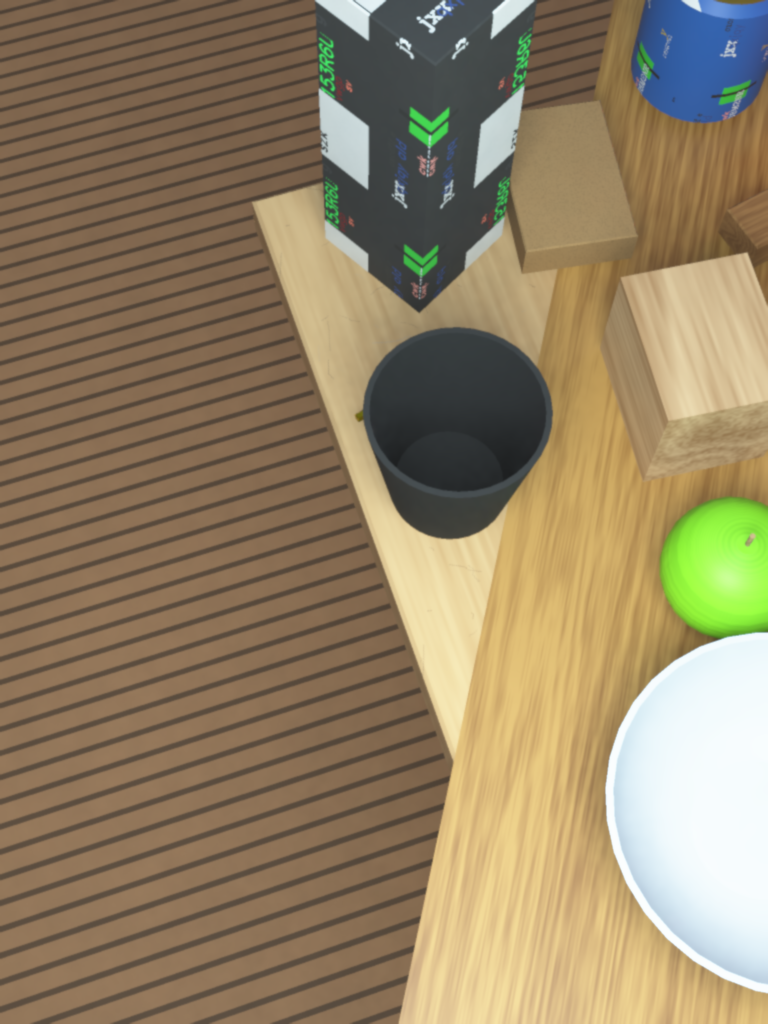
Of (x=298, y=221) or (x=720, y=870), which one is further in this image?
(x=298, y=221)

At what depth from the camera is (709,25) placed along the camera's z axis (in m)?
0.773

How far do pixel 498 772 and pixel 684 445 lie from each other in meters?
0.182

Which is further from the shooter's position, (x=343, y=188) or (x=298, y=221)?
(x=298, y=221)

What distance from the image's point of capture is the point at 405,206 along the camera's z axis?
0.726 metres

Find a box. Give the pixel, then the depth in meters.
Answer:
[567,191], 0.806 meters

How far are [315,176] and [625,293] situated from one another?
41.79 inches

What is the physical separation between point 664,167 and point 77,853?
35.70 inches

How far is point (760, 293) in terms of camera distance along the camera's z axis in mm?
728

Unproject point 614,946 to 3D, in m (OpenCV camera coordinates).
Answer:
(0.103, 0.195, 0.679)

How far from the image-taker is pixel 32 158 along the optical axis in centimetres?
173.9

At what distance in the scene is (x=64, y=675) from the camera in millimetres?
1504

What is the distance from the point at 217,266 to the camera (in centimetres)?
168.6

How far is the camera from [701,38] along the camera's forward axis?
0.784 m

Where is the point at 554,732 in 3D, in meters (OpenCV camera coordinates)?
(0.081, 0.104, 0.716)

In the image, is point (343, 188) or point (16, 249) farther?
point (16, 249)

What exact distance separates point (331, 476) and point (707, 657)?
0.937m

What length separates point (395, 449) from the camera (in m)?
0.754
